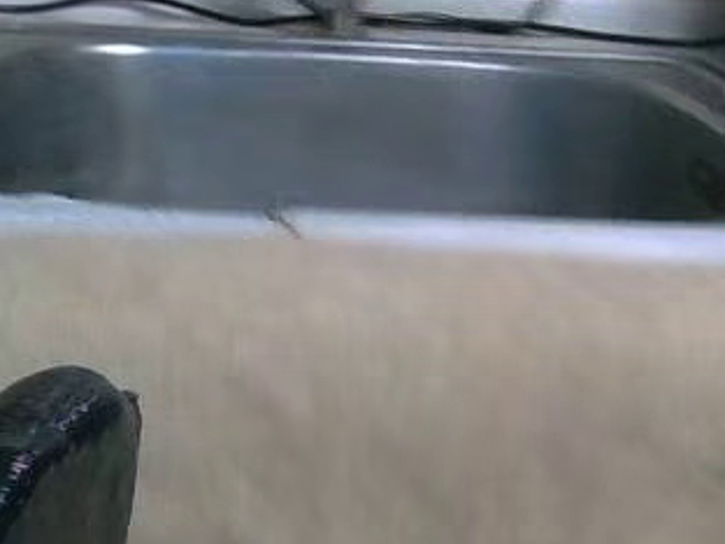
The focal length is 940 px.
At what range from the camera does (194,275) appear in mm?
274

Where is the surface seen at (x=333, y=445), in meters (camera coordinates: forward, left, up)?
(0.259, 0.009, -0.048)

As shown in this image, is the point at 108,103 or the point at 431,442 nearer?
the point at 431,442

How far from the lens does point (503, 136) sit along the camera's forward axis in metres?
0.699

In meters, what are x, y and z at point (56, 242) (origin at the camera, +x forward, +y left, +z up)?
(0.290, 0.095, 0.009)

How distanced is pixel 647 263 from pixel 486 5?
523mm

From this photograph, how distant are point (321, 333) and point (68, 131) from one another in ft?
1.540

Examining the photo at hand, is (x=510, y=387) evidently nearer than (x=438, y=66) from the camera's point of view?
Yes

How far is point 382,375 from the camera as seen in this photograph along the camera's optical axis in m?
0.257

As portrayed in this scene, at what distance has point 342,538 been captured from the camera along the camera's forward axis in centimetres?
27.2

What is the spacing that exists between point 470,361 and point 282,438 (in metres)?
0.057

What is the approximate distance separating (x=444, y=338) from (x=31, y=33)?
1.738 feet

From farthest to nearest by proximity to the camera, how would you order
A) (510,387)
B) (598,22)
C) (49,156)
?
(598,22)
(49,156)
(510,387)

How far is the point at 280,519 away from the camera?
0.880 feet

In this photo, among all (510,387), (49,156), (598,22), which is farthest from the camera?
(598,22)

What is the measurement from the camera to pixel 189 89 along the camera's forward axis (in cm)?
68.8

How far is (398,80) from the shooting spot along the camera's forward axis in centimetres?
69.0

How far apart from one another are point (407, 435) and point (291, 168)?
0.476 m

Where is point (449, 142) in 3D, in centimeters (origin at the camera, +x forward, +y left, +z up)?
(70.6, -6.4, 9.7)

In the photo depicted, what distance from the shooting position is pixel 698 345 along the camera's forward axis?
0.261 m

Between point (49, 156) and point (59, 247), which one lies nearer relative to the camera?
point (59, 247)

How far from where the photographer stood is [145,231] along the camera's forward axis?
0.304 metres

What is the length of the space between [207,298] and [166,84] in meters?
0.454
